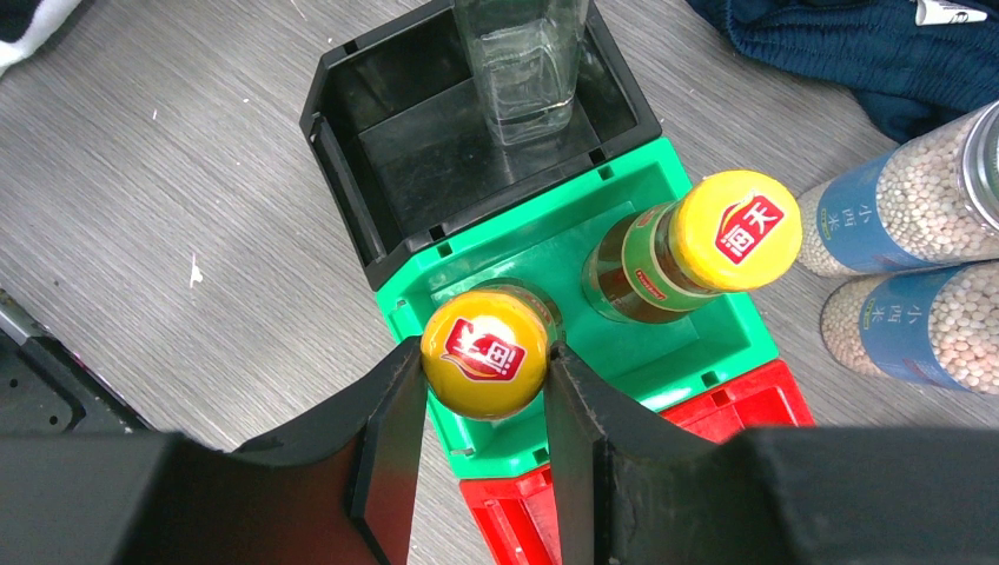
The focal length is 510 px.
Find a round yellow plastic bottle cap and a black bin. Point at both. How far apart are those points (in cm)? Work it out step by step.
Round yellow plastic bottle cap: at (736, 232), depth ≈ 13.4 cm
Black bin: at (424, 179), depth ≈ 33.9 cm
Difference across the image ≈ 12.4 cm
Depth difference = 33.9 − 13.4 = 20.5 cm
Straight-line distance = √(difference across the image² + depth difference²) = √(12.4² + 20.5²) = 24.0 cm
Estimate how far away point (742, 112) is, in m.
0.33
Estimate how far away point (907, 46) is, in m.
0.29
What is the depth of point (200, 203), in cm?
35.6
